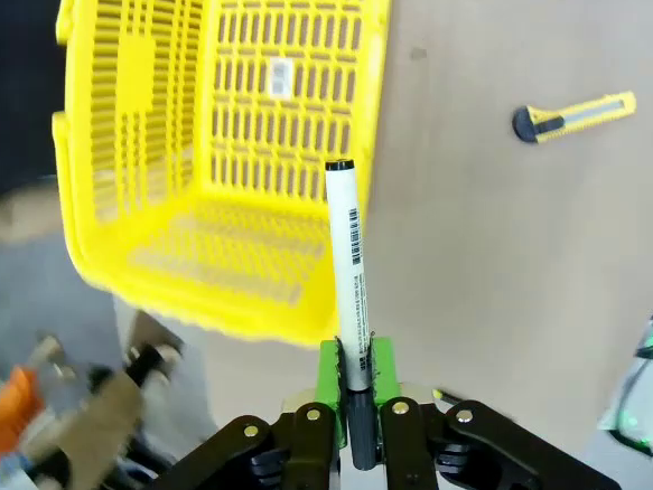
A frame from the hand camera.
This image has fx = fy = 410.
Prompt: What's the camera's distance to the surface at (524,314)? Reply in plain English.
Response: The estimated depth of the surface at (524,314) from the camera is 43.4 centimetres.

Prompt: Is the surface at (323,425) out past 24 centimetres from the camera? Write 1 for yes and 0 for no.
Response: 0

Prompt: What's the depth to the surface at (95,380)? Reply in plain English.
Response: From the viewpoint of this photo, the surface at (95,380) is 223.3 centimetres away.

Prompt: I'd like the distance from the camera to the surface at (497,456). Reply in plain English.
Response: The surface at (497,456) has a depth from the camera of 8.3 centimetres.

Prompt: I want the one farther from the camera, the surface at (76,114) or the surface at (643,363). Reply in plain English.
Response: Between the surface at (643,363) and the surface at (76,114), the one that lies farther from the camera is the surface at (643,363).

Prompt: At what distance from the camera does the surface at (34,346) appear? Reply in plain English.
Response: From the viewpoint of this photo, the surface at (34,346) is 235.9 centimetres away.

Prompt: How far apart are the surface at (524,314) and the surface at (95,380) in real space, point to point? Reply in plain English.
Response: The direct distance between the surface at (524,314) and the surface at (95,380) works out to 262.1 centimetres.

